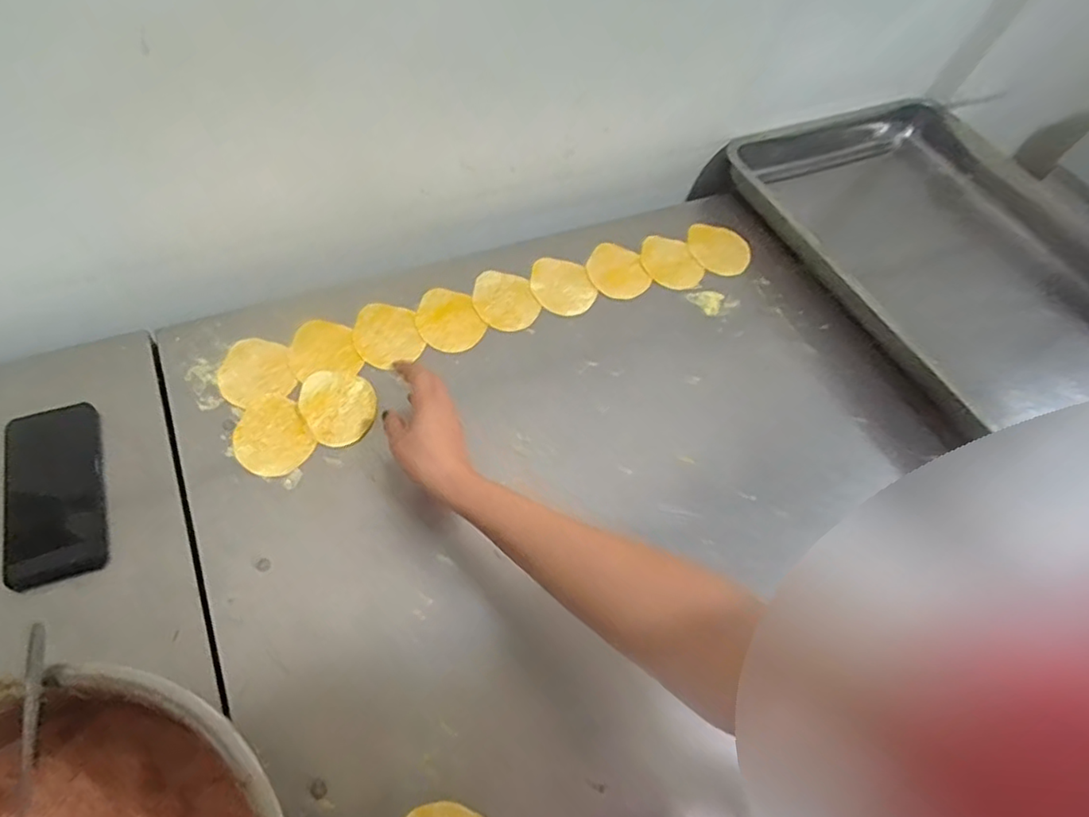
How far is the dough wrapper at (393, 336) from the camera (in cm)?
66.5
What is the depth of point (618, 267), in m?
0.74
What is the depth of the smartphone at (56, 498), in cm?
55.2
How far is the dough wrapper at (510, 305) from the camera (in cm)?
70.8
